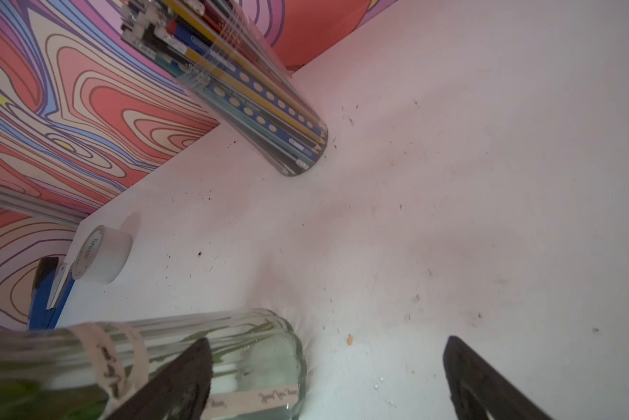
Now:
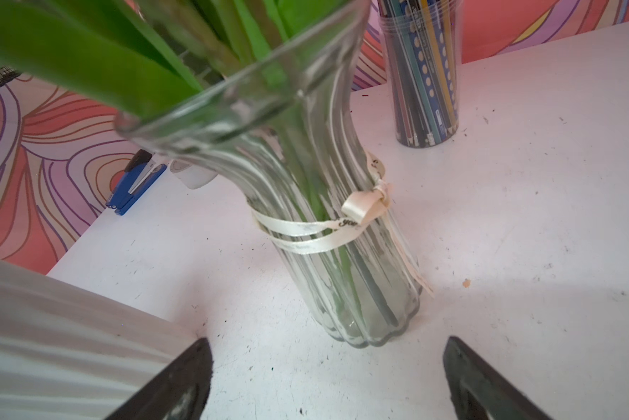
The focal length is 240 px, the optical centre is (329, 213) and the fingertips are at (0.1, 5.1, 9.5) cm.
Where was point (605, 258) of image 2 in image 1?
[463, 274]
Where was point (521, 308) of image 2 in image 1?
[397, 358]
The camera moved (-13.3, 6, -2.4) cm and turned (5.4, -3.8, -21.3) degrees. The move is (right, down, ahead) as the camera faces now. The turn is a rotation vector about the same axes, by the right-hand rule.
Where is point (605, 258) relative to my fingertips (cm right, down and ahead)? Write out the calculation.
Match in image 1: (463, 274)
Lens distortion: small
Without the rotation = (463, 274) rotated by (-5.4, 3.8, 21.3) degrees = (452, 353)
Parallax in x = 452 - 605 = -153 px
Pixels from centre = 452 - 329 = 123 px
Depth = (focal length * move right - pixels from centre * move ahead) / parallax = (240 * (-13.3) - 123 * (-2.4)) / (-153) = (-3192 - (-295.2)) / (-153) = -2896.8 / (-153) = 18.9 cm
Right of the camera ~ 21.8 cm
Down from the camera ~ 3.3 cm
From the fingertips = (right, down, depth) - fingertips = (21.8, 3.3, 18.9) - (0.1, 5.1, 9.5) = (21.7, -1.8, 9.4) cm
Would closing now pinch that exact spot? no
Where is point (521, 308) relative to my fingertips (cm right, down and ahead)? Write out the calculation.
Match in image 1: (397, 358)
Lens distortion: small
Without the rotation = (397, 358) rotated by (-5.4, 3.8, 21.3) degrees = (352, 412)
Parallax in x = 352 - 521 = -169 px
Pixels from centre = 352 - 329 = 23 px
Depth = (focal length * move right - pixels from centre * move ahead) / parallax = (240 * (-13.3) - 23 * (-2.4)) / (-169) = (-3192 - (-55.2)) / (-169) = -3136.8 / (-169) = 18.6 cm
Right of the camera ~ 15.0 cm
Down from the camera ~ 6.9 cm
From the fingertips = (right, down, depth) - fingertips = (15.0, 6.9, 18.6) - (0.1, 5.1, 9.5) = (14.9, 1.8, 9.1) cm
Would closing now pinch that exact spot? no
